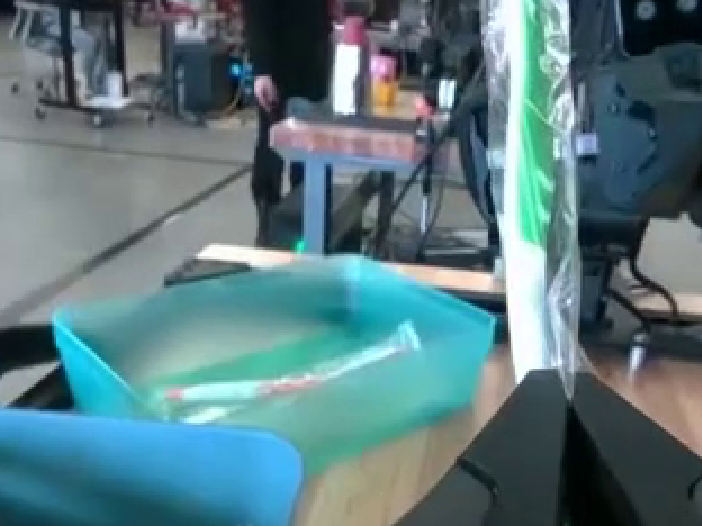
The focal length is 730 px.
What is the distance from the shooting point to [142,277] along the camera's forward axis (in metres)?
3.258

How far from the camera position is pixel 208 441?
365 millimetres

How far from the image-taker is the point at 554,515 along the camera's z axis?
0.205 feet

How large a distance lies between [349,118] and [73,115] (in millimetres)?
4743

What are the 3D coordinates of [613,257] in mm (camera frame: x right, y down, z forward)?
(241, -6, 644)

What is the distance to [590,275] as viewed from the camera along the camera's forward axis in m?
0.643

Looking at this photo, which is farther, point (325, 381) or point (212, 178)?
point (212, 178)

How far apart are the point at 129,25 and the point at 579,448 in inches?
253.27

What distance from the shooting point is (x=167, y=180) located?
4808 millimetres

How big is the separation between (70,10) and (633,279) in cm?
591.6

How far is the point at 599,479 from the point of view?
7.6 cm

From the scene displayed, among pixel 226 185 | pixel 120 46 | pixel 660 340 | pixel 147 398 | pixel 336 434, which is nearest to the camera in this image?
pixel 336 434

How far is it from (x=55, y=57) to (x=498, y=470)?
21.536ft

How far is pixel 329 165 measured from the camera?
1733mm

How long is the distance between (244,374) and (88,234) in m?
3.351

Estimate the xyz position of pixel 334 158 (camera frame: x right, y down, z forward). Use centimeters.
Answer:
(-3.1, -23.8, 172.0)

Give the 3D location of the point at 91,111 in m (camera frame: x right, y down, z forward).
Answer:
(-1.955, -1.165, 6.144)

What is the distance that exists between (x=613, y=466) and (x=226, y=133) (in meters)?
5.882

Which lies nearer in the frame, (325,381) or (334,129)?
(325,381)

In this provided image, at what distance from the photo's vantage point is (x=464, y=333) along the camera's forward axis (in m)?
0.534

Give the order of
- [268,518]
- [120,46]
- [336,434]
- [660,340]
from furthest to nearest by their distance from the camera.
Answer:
1. [120,46]
2. [660,340]
3. [336,434]
4. [268,518]

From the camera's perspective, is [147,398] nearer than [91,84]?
Yes

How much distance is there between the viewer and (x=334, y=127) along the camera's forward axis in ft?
5.748
